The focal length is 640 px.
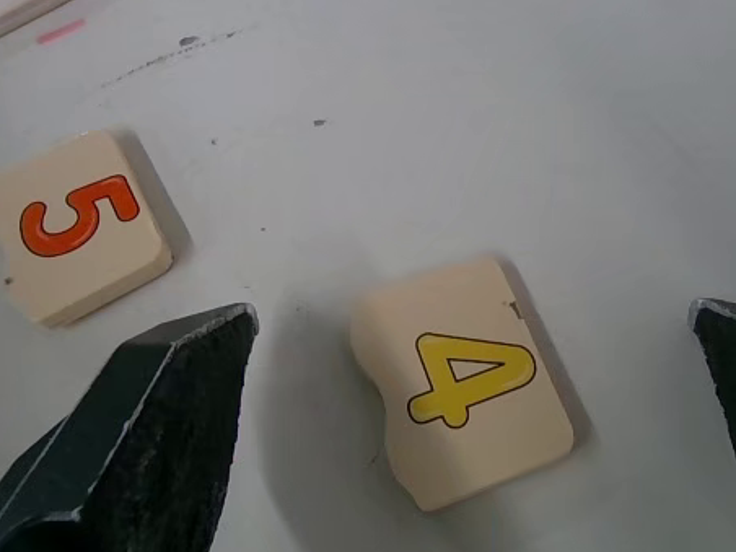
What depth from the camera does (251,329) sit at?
0.107 metres

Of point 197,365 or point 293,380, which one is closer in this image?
point 197,365

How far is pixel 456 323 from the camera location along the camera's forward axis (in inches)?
4.16

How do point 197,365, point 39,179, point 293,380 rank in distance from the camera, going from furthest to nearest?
point 39,179 → point 293,380 → point 197,365

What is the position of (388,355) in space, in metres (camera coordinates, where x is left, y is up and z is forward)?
(-0.003, -0.013, 0.105)

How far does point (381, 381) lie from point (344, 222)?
3.2 cm

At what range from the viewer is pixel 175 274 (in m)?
0.121

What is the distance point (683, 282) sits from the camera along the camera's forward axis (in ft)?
0.339

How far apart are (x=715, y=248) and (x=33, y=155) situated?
13.7 centimetres

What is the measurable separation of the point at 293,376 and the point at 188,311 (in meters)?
0.024

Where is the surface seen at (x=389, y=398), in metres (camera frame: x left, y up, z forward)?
(-0.003, -0.020, 0.102)

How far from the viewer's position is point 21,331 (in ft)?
0.397

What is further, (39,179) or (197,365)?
(39,179)

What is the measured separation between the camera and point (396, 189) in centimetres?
12.0

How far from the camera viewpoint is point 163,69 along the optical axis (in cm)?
14.2

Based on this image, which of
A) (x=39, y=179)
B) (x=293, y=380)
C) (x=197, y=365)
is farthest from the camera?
(x=39, y=179)

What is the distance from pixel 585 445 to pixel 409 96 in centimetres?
7.6

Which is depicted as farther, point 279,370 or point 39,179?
point 39,179

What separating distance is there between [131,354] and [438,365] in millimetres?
49

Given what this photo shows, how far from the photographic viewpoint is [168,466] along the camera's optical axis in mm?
69

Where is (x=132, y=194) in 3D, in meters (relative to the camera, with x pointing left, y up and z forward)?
(0.046, 0.016, 0.125)

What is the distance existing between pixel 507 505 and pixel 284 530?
3.5 cm

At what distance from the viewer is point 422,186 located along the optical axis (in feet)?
0.393
